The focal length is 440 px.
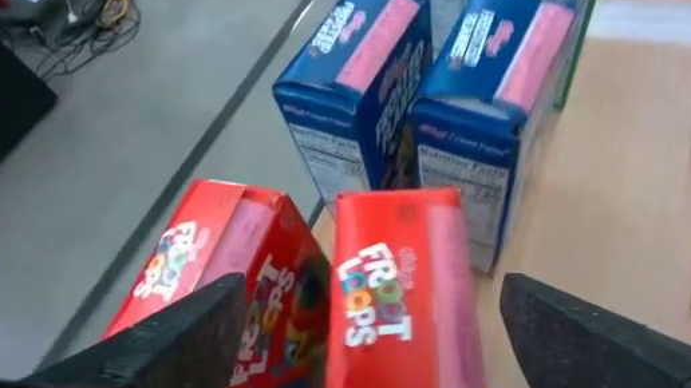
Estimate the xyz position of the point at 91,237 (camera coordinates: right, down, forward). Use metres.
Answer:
(-0.986, 0.169, 1.645)

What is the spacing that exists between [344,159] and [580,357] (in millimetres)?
135

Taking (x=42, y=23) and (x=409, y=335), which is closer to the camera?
(x=409, y=335)

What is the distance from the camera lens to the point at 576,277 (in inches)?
9.09

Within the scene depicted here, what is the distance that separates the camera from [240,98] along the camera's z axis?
1902 millimetres

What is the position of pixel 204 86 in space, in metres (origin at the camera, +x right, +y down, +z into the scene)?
(-0.652, -0.495, 2.006)

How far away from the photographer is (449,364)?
96 millimetres

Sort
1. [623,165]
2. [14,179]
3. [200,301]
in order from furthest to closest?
[14,179], [623,165], [200,301]

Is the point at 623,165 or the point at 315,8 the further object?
the point at 315,8

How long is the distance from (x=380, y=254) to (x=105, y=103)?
93.06 inches

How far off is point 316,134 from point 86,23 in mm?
2992

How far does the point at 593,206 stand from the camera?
0.823ft

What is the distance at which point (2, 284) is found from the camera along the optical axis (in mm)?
1619

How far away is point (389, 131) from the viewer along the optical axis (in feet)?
0.658

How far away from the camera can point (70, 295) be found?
151.8 cm

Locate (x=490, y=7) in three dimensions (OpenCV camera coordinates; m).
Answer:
(0.057, -0.074, 0.175)

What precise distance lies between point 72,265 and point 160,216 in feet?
1.228

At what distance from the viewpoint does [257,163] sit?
1.668 metres

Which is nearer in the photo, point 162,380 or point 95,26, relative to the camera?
point 162,380

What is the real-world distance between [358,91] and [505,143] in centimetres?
5.7

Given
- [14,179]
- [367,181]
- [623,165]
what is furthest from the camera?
[14,179]

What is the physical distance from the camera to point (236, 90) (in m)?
1.936

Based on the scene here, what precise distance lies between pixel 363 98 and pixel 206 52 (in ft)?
7.218
